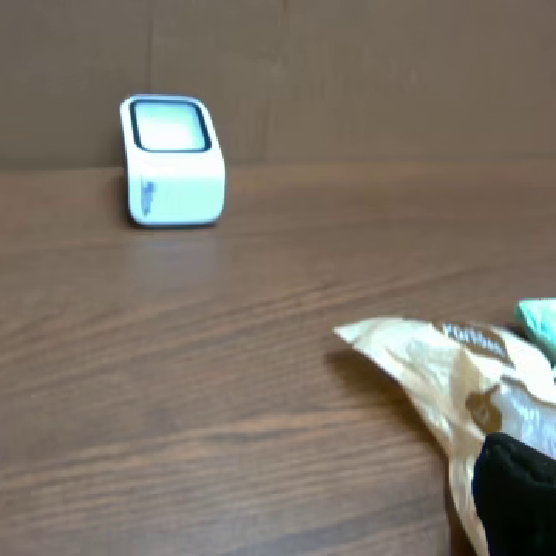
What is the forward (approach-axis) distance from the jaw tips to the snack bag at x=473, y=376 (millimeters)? About 149 mm
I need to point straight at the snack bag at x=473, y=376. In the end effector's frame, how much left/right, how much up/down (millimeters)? Right 132 mm, down 93 mm
